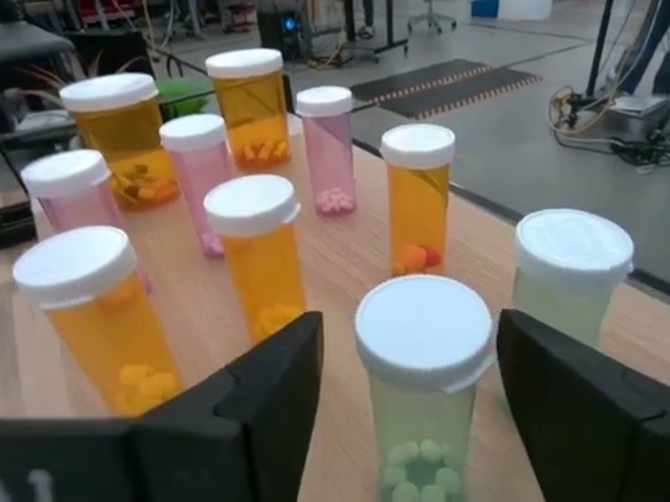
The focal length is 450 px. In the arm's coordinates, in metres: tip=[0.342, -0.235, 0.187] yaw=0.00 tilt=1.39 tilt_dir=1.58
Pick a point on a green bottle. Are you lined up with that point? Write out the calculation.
Green bottle: at (423, 384)
Going straight down, the gripper lands at: (414, 330)
Error right in the picture ≈ -0.001 m
Error up in the picture ≈ -0.027 m
Picture right, in the arm's axes = (cos(yaw), sin(yaw)) = (cos(0.00), sin(0.00)) = (1.000, 0.000)
Picture up, in the arm's axes = (-sin(yaw), cos(yaw)) = (0.000, 1.000)
Move = error right * picture right + error up * picture up = -0.001 * (1.000, 0.000) + (-0.027) * (0.000, 1.000) = (-0.001, -0.027) m
Target = tip + move = (0.342, -0.235) + (-0.001, -0.027) = (0.341, -0.262) m
Distance to move = sqrt((-0.001)^2 + (-0.027)^2) = 0.027 m
Lined up (within 0.02 m)? 0.027 >= 0.02, so no
